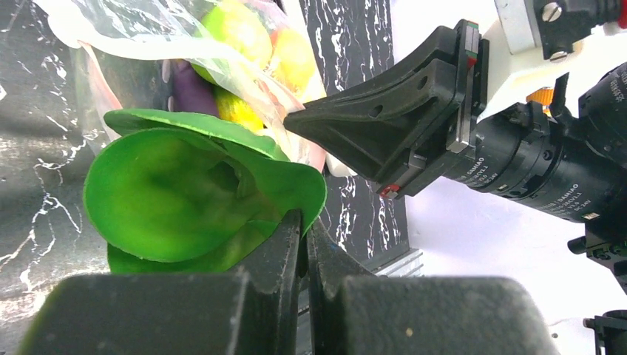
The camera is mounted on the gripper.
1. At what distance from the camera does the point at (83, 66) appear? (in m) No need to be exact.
0.28 m.
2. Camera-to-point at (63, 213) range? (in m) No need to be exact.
0.27 m.
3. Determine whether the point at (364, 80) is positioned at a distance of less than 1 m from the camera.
Yes.
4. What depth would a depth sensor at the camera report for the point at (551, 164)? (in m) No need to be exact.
0.18 m.
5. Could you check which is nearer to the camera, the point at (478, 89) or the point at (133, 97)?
The point at (478, 89).
